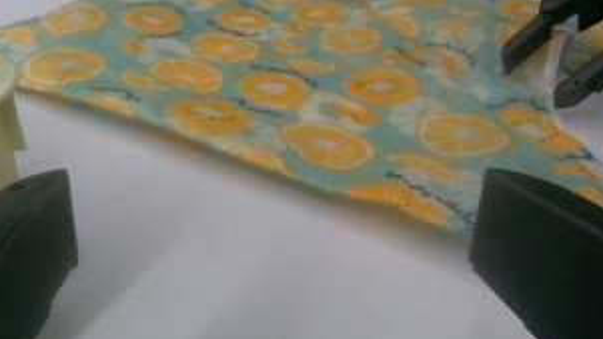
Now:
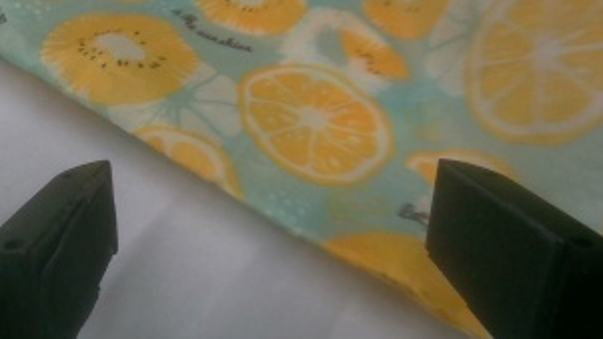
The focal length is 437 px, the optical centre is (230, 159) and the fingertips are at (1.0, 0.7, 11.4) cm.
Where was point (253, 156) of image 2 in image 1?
[295, 158]
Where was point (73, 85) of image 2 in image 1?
[186, 129]
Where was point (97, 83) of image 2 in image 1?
[200, 127]
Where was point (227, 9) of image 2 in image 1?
[261, 95]
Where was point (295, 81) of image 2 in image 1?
[311, 129]
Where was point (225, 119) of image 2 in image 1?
[276, 143]
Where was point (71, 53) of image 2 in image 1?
[182, 113]
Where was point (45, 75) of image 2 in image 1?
[169, 125]
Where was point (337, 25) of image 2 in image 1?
[330, 100]
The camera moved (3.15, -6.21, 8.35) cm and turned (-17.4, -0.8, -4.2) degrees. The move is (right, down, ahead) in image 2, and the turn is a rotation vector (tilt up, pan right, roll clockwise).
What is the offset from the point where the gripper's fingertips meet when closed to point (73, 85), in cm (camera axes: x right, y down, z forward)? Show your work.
Same point in image 1: (186, 129)
Lens distortion: small
Corrected for the turn = (186, 129) rotated by (17.4, 0.8, 4.2) degrees = (197, -15)
Disparity in x = 197 − 73 = 124 px
Pixels from centre = 197 − 230 = -33 px
Depth = (focal length × move right − pixels from centre × move ahead) / disparity = (437 × 3.15 − (-33) × 8.35) / 124 = (1376.55 − (-275.55)) / 124 = 1652.1 / 124 = 13.3 cm
Right of the camera = (x − centre x) × depth / focal length = (73 − 230) × 13.3 / 437 = -4.8 cm
Down from the camera = (y − centre y) × depth / focal length = (85 − 159) × 13.3 / 437 = -2.3 cm
From the fingertips = (right, down, depth) − fingertips = (-4.8, -2.3, 13.3) − (1.0, 0.7, 11.4) = (-5.8, -3.0, 1.9) cm
Between the fingers? no
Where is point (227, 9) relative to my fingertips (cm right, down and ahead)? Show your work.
Same point in image 1: (261, 95)
Lens distortion: small
Corrected for the turn = (261, 95) rotated by (17.4, 0.8, 4.2) degrees = (281, -49)
Disparity in y = -49 − 9 = -58 px
Pixels from centre = -49 − 159 = -208 px
Depth = (focal length × move down − pixels from centre × move ahead) / disparity = (437 × (-6.21) − (-208) × 8.35) / (-58) = (-2713.77 − (-1736.8)) / (-58) = -976.97 / (-58) = 16.8 cm
Right of the camera = (x − centre x) × depth / focal length = (227 − 230) × 16.8 / 437 = -0.1 cm
Down from the camera = (y − centre y) × depth / focal length = (9 − 159) × 16.8 / 437 = -5.8 cm
From the fingertips = (right, down, depth) − fingertips = (-0.1, -5.8, 16.8) − (1.0, 0.7, 11.4) = (-1.1, -6.5, 5.4) cm
Between the fingers? no
